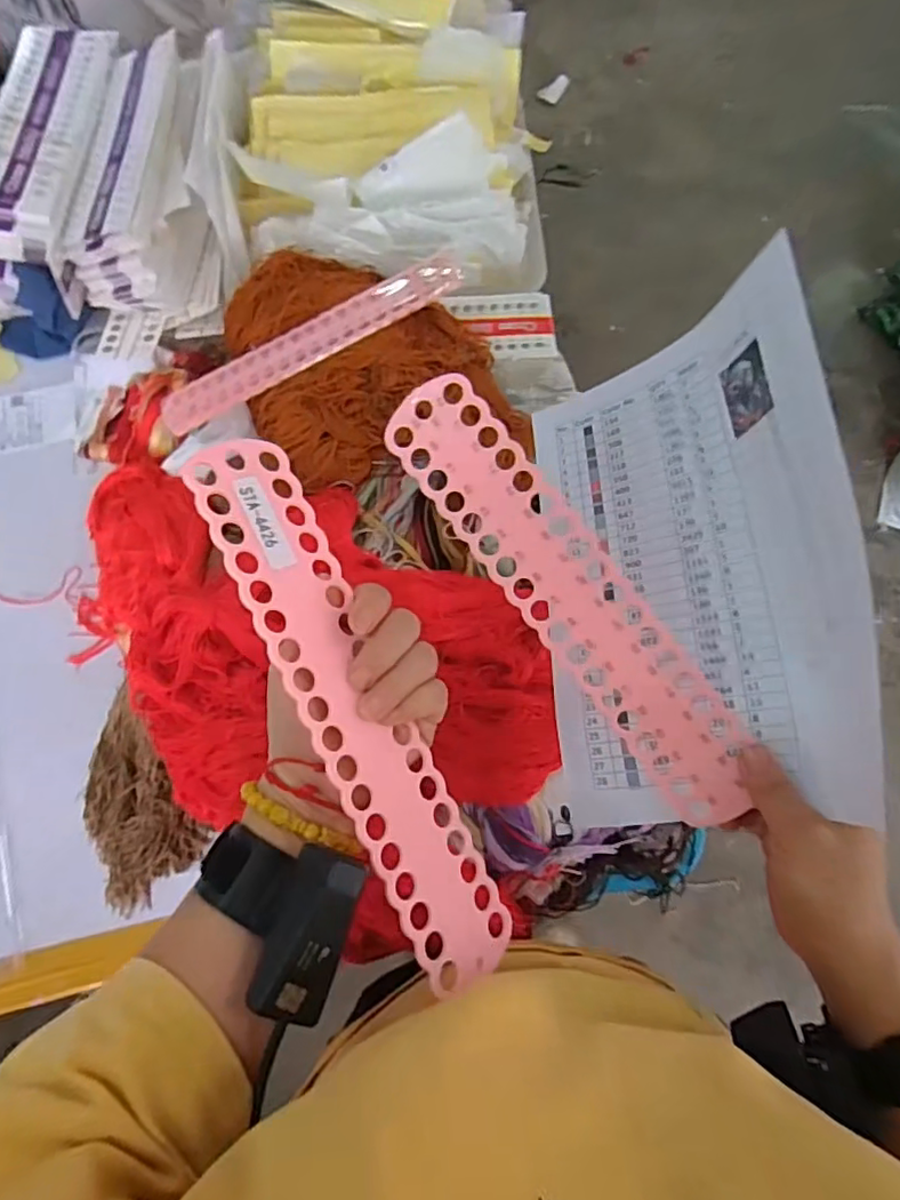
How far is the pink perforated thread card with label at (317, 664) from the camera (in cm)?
33.2
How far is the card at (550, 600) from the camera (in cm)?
37.6
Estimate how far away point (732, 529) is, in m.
0.364
